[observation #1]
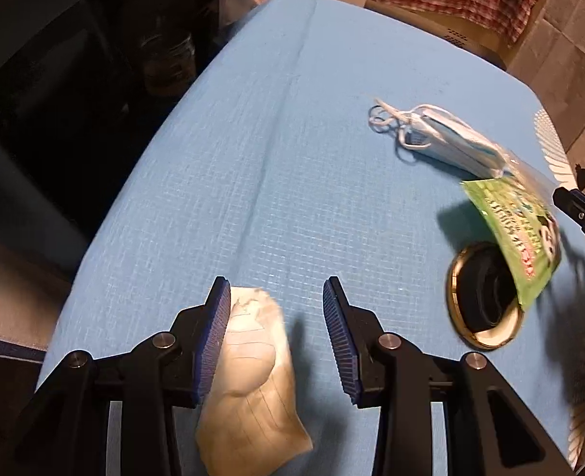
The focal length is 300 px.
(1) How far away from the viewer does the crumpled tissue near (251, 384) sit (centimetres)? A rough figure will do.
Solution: 11
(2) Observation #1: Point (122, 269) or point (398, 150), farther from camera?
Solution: point (398, 150)
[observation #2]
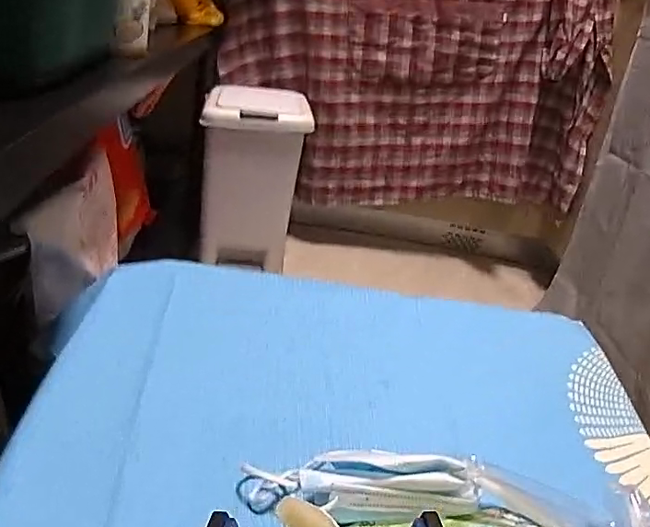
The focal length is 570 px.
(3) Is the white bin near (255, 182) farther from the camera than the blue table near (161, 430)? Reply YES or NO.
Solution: YES
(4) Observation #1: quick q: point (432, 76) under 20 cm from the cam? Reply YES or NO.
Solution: NO
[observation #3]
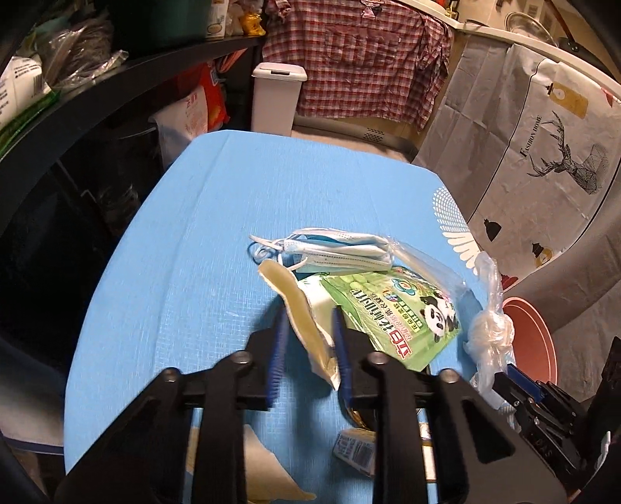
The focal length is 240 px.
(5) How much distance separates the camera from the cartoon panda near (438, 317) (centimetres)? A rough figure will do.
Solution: 18
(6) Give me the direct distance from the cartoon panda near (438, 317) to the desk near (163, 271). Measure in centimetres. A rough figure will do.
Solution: 25
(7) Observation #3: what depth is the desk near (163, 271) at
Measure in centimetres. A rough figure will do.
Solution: 19
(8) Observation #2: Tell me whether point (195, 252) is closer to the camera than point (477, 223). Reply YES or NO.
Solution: YES
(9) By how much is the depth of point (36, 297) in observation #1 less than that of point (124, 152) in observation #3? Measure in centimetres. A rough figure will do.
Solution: 17
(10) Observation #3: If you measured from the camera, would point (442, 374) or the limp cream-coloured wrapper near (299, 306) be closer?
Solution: point (442, 374)
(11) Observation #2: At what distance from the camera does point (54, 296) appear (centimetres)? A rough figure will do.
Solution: 56
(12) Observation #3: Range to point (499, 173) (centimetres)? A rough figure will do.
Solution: 48
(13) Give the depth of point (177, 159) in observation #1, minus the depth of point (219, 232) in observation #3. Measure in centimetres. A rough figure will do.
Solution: -5
